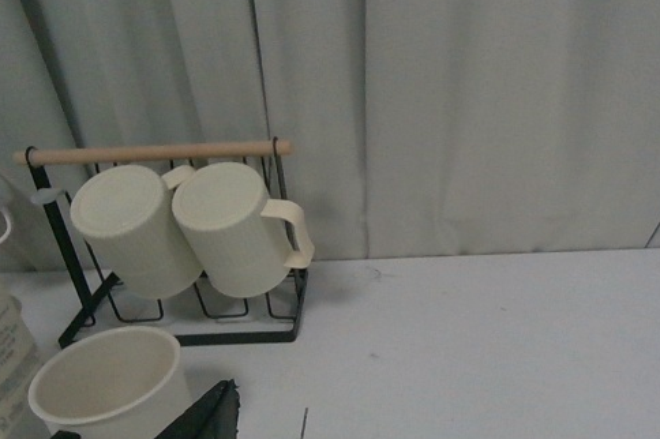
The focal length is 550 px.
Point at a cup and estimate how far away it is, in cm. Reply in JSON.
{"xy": [122, 207], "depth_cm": 42.2}
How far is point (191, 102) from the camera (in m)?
0.531
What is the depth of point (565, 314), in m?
0.550
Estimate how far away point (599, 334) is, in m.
0.521
